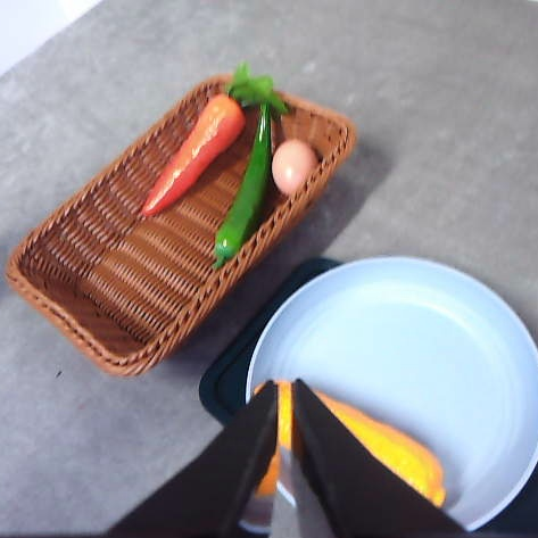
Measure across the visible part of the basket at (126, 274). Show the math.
Real span ≈ 29.4 cm
Edge pixels: (63, 332), (289, 95)
Apparent span = √((289 - 63)² + (332 - 95)²) = 327 px
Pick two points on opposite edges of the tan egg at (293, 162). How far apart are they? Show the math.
Real span ≈ 5.0 cm
Edge pixels: (277, 187), (306, 143)
Apparent span = √((306 - 277)² + (187 - 143)²) = 53 px
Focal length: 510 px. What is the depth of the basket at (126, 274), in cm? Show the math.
Depth = focal length · real span / apparent span = 510 · 29.4 / 327 = 45.9 cm
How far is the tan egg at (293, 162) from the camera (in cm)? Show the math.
Depth = focal length · real span / apparent span = 510 · 5.0 / 53 = 48.1 cm
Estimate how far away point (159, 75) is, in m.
0.680
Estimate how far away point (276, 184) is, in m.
0.476
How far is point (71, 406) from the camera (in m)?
0.428
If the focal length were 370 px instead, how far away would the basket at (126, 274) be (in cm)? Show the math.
Depth = focal length · real span / apparent span = 370 · 29.4 / 327 = 33.3 cm
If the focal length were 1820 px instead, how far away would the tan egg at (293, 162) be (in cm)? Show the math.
Depth = focal length · real span / apparent span = 1820 · 5.0 / 53 = 171.7 cm
